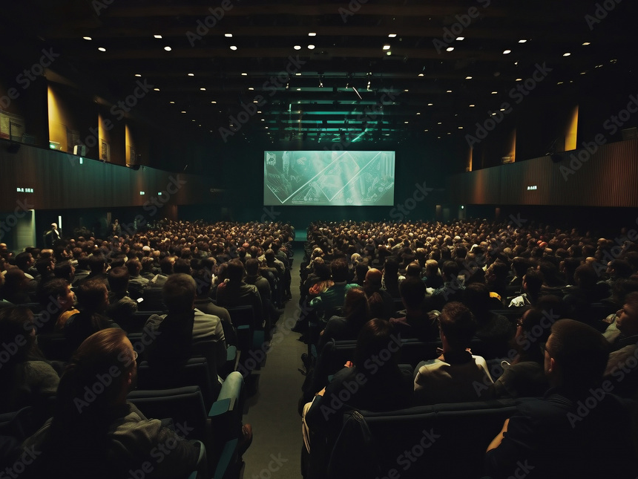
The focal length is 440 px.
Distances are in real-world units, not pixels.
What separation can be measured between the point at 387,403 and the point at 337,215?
30461 mm

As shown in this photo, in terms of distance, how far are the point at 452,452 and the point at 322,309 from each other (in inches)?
105

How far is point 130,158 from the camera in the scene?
2047 cm

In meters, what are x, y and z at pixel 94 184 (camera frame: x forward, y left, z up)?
(15.51, 8.13, 1.99)

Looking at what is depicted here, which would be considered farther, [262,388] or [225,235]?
[225,235]

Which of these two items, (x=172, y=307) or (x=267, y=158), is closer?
(x=172, y=307)

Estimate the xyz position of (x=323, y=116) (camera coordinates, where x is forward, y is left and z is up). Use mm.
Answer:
(22035, -192, 6226)

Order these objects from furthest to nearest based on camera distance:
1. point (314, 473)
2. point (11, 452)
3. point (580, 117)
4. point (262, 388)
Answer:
point (580, 117), point (262, 388), point (314, 473), point (11, 452)

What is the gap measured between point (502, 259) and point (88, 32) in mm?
10970

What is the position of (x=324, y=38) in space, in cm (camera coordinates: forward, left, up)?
(1195, -14, 549)

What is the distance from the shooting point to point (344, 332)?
3.24 metres

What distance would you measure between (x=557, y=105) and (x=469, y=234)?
8317 millimetres

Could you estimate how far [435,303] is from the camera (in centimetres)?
428

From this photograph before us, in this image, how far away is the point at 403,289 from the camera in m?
3.12

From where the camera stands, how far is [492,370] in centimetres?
293

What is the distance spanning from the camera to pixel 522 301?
450 centimetres

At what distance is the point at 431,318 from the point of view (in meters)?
3.17

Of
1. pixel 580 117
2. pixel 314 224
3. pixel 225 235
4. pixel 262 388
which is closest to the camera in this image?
pixel 262 388

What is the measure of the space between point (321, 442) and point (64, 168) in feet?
46.5

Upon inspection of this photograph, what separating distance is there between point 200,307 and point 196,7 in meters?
8.18

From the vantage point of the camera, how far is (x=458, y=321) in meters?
2.25

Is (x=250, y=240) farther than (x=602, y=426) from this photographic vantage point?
Yes

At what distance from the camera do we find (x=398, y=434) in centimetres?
171
